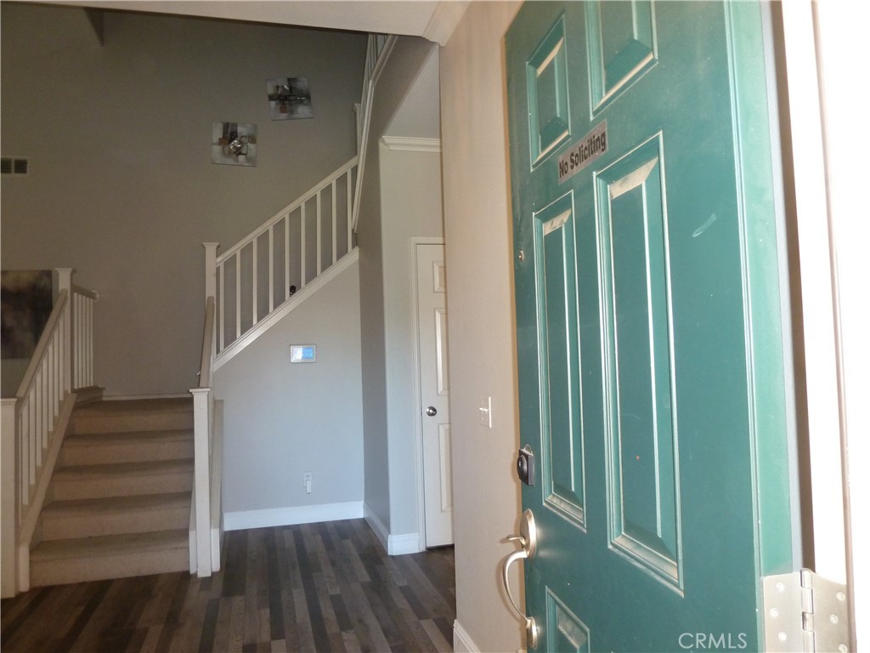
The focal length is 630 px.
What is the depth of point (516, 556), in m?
1.361
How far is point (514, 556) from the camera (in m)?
1.361
